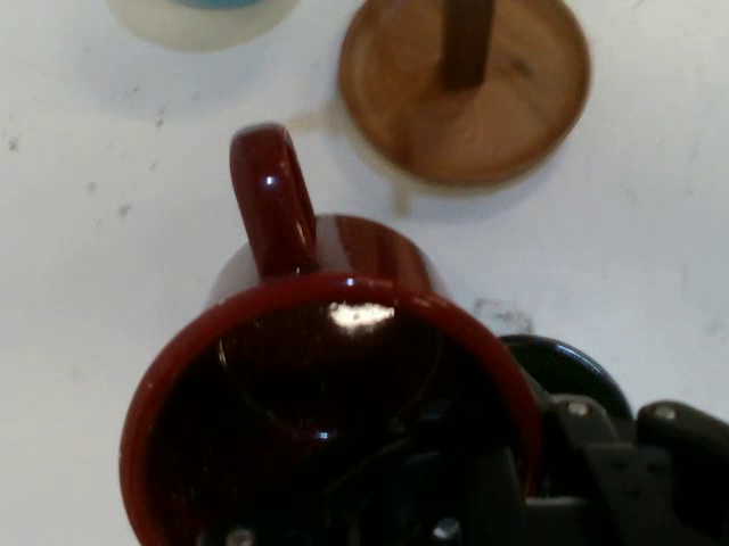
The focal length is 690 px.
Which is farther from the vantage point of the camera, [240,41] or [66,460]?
[240,41]

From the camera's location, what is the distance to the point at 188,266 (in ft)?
1.32

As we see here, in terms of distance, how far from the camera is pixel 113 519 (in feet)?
1.21

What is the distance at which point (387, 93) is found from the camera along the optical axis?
1.350 ft

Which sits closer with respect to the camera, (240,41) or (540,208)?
(540,208)

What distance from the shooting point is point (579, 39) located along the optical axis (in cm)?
40.0

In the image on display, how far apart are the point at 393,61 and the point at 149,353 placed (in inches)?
8.82

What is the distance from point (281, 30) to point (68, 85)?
0.462ft

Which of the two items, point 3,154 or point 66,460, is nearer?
point 66,460

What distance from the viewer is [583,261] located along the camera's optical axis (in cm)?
38.3

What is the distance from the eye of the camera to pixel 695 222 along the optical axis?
382mm

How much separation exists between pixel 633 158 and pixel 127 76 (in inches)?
12.40

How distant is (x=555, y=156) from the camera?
0.40 m

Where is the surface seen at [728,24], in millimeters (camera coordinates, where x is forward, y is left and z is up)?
(415, -217, 149)

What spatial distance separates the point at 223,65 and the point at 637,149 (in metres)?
0.26

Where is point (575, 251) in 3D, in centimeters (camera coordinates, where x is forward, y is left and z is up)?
(38.5, -11.7, 1.2)

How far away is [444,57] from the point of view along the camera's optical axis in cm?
37.8
